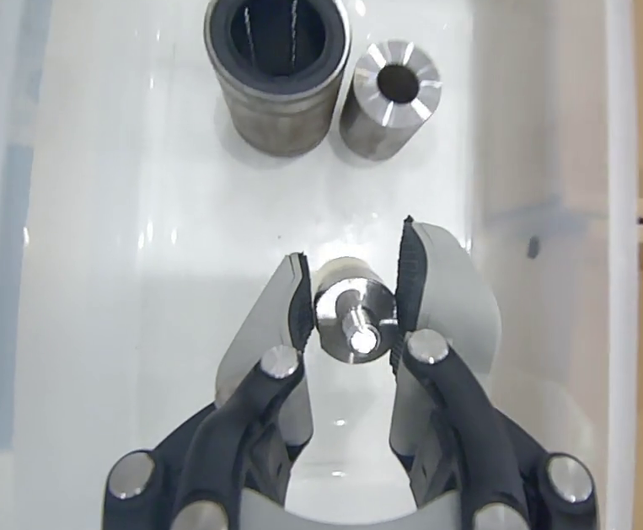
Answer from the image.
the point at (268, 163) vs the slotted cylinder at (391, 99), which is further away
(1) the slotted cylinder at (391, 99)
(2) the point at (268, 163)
2

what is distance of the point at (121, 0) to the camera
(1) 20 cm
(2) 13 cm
1

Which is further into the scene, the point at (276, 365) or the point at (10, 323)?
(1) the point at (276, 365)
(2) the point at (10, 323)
2

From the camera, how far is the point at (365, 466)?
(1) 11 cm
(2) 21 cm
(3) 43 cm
2

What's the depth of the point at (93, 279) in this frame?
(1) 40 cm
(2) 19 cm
2

